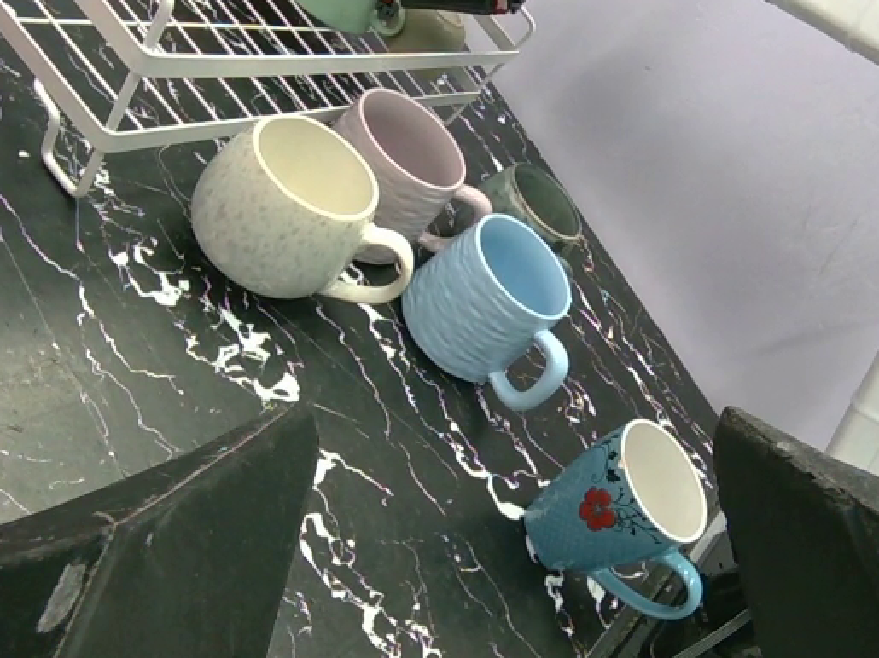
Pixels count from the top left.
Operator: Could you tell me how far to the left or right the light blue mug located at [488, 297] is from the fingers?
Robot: 2.1 cm left
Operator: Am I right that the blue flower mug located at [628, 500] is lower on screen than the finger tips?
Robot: yes
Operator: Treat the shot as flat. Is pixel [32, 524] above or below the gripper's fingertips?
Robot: below
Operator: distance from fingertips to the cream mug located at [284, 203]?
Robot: 24.9 cm
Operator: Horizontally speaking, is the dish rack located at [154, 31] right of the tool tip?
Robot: no
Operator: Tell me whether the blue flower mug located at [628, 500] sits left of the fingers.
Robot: no
